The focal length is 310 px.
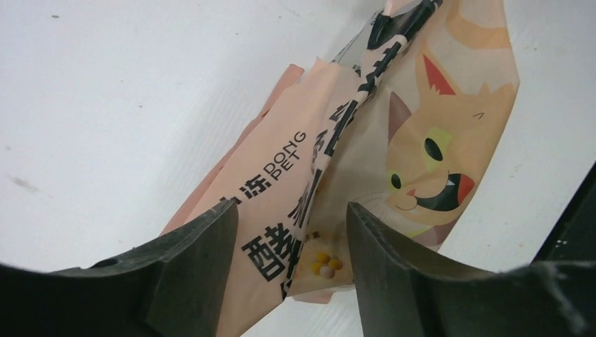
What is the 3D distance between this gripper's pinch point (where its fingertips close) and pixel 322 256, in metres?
0.029

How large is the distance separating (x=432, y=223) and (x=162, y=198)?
0.231 meters

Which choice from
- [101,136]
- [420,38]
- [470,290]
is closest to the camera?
[470,290]

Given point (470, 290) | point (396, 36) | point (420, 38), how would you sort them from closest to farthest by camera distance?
point (470, 290) < point (396, 36) < point (420, 38)

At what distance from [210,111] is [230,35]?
0.073 meters

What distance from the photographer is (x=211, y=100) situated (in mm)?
279

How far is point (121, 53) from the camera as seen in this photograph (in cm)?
28.6

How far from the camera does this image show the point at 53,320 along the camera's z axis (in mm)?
42

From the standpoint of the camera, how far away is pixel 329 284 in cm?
14.9

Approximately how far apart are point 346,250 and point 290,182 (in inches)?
1.73

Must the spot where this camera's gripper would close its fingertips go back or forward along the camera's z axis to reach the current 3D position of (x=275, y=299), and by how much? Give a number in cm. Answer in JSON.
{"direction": "back", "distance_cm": 2.5}

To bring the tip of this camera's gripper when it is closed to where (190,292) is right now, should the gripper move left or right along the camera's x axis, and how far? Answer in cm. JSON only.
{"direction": "left", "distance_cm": 2.6}

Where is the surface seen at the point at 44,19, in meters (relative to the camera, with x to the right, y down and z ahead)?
(-0.250, -0.148, 0.293)

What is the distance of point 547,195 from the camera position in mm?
256

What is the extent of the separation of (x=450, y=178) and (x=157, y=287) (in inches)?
5.60

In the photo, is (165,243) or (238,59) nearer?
(165,243)

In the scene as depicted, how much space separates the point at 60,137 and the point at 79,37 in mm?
98

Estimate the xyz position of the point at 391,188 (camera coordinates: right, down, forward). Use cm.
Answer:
(4.6, 0.8, 15.6)

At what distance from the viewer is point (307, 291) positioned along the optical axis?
0.152 m

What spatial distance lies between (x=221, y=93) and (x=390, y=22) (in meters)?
0.186

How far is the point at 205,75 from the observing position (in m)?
0.280

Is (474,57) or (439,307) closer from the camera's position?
(439,307)

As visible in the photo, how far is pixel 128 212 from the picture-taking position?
0.280 m

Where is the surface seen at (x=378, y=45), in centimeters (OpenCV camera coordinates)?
(3.2, -5.3, 12.8)

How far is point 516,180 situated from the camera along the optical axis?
258 mm

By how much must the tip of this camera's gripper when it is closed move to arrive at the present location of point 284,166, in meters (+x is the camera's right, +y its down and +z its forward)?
(-0.004, -0.019, 0.004)

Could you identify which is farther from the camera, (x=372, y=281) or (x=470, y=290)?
(x=372, y=281)
